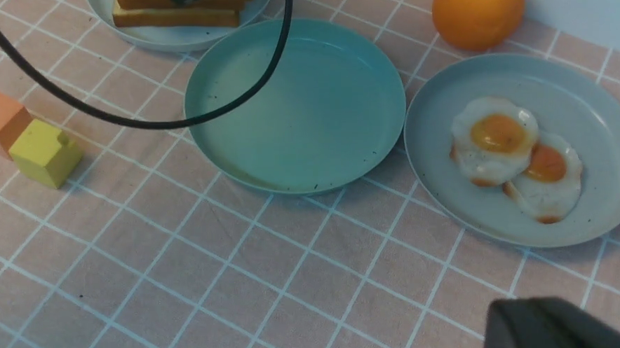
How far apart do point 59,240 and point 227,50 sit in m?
0.22

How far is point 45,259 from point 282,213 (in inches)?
7.25

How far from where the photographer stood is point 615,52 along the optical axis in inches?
23.61

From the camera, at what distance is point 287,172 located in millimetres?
518

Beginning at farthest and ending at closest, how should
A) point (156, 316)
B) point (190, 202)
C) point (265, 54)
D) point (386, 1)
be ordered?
point (386, 1) → point (265, 54) → point (190, 202) → point (156, 316)

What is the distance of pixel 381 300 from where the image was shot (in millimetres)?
462

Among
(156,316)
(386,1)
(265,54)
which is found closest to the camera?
(156,316)

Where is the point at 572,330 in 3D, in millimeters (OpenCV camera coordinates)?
(39, 23, 97)

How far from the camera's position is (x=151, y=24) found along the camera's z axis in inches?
23.67

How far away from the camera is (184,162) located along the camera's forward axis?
52.2cm

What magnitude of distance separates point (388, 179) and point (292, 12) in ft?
0.68

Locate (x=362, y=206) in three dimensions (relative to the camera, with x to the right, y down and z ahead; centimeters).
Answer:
(4.2, 2.6, 50.5)

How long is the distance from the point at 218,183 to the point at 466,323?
218mm

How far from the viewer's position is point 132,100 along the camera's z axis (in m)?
0.56

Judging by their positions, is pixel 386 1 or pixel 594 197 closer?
pixel 594 197

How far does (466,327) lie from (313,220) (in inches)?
5.34

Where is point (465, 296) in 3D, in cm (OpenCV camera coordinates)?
(11.2, 8.9, 46.7)

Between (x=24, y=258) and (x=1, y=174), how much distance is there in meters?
0.08

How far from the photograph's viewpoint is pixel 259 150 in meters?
0.53

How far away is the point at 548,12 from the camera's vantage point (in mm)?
607

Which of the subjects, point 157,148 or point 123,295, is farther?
point 157,148

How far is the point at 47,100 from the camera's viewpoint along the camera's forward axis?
0.55m
